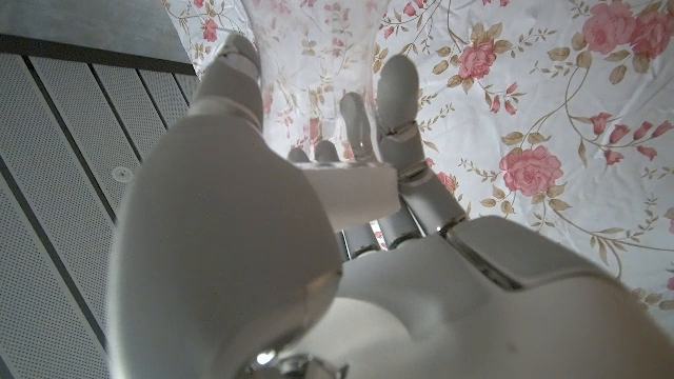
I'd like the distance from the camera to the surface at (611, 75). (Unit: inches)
13.4 inches
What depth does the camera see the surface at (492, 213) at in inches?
17.5 inches
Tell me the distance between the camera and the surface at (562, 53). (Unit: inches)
14.0 inches
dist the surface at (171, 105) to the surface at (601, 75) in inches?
67.6 inches
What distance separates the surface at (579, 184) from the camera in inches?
15.0 inches
